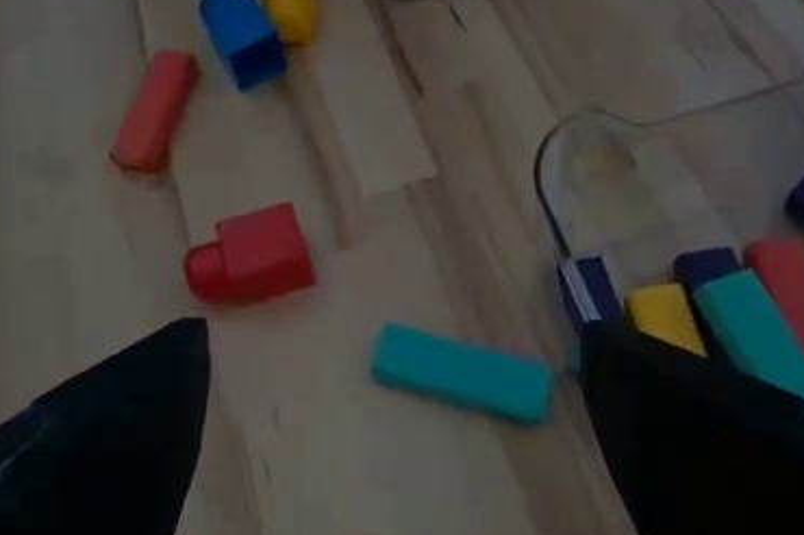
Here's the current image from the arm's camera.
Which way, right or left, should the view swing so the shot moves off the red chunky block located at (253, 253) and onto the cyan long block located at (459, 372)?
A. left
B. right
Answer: B. right
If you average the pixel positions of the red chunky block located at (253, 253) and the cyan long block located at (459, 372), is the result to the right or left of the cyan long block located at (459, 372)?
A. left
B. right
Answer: A. left
